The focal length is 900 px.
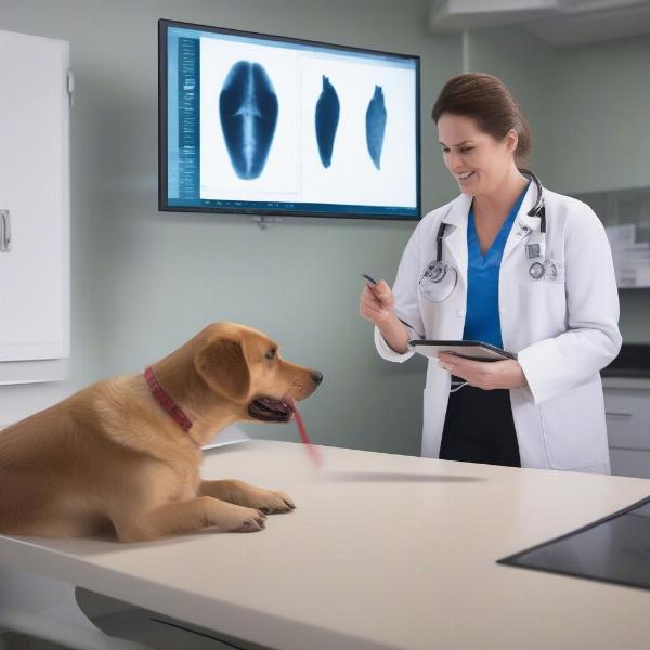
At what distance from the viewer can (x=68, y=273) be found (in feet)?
8.73

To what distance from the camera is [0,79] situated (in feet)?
8.16

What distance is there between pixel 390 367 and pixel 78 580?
2620 mm

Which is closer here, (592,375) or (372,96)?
(592,375)

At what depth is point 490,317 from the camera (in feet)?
7.31

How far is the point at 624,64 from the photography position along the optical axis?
13.6 ft

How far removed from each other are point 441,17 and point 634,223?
1.28 meters

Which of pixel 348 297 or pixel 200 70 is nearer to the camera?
pixel 200 70

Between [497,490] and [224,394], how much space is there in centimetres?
52

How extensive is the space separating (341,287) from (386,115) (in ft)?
2.24

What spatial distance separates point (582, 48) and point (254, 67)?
6.55 ft

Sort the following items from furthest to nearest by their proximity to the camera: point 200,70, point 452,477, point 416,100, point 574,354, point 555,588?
1. point 416,100
2. point 200,70
3. point 574,354
4. point 452,477
5. point 555,588

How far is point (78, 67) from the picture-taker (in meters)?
2.78

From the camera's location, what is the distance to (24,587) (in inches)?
75.2

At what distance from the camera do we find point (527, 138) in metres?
2.33

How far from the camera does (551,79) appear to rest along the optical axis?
433 centimetres

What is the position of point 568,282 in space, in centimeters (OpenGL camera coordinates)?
(58, 10, -216)

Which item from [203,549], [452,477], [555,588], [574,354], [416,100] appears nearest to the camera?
[555,588]

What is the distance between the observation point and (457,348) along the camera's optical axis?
187 centimetres

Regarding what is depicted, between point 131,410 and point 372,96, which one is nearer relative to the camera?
point 131,410

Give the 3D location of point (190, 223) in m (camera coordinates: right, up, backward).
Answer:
(-0.46, 0.35, -3.07)

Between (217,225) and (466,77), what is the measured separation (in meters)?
1.19

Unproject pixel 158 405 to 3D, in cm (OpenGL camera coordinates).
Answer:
(-25, -12, -137)
